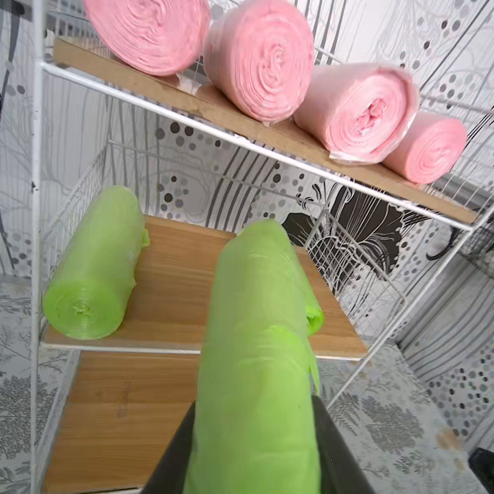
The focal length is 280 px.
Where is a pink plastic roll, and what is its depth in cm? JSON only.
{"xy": [153, 33], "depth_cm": 12.1}
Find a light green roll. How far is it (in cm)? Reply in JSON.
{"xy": [84, 303], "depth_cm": 18.2}
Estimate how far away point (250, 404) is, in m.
0.082
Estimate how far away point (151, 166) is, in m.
0.475
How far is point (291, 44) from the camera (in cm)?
13.0
